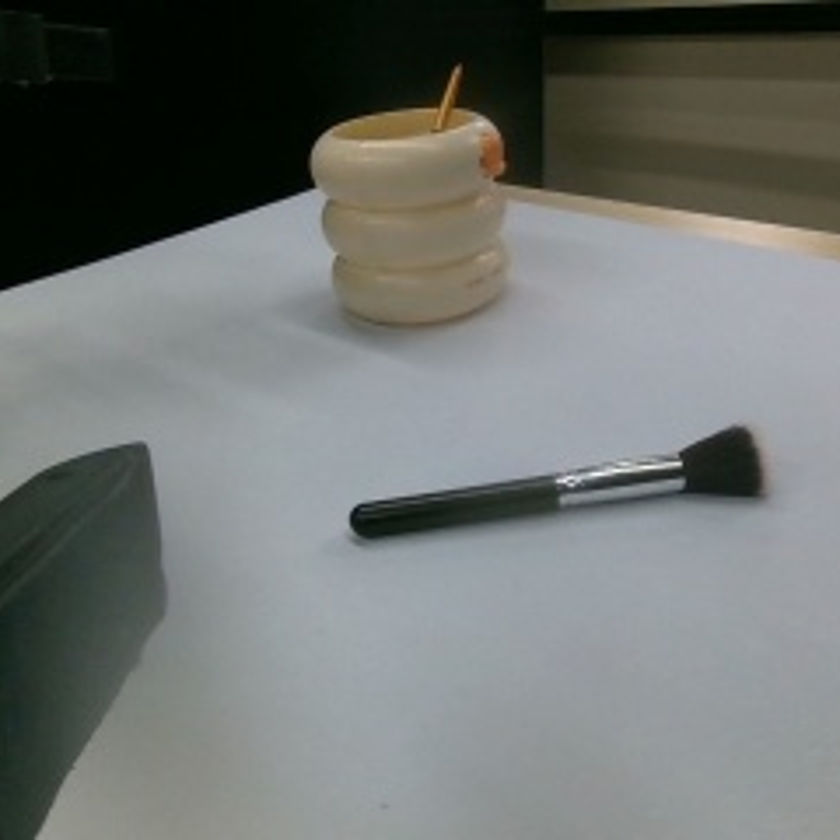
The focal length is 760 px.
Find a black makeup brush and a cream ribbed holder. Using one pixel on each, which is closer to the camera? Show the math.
Black makeup brush: pixel (558, 484), depth ≈ 26.9 cm
Cream ribbed holder: pixel (411, 211), depth ≈ 38.2 cm
Comparison: 26.9 < 38.2
Closer: black makeup brush
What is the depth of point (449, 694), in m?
0.210
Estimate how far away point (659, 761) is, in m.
0.186
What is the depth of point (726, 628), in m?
0.219
